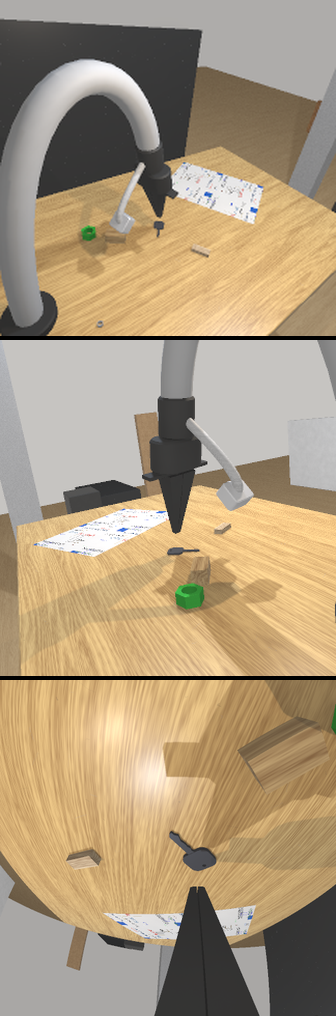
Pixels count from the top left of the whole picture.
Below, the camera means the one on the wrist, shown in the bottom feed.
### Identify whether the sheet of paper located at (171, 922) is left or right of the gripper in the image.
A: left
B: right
A: left

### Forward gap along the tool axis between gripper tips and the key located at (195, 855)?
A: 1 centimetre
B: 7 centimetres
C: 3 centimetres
C: 3 centimetres

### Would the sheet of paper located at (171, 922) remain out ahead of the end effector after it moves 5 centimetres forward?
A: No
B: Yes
B: Yes

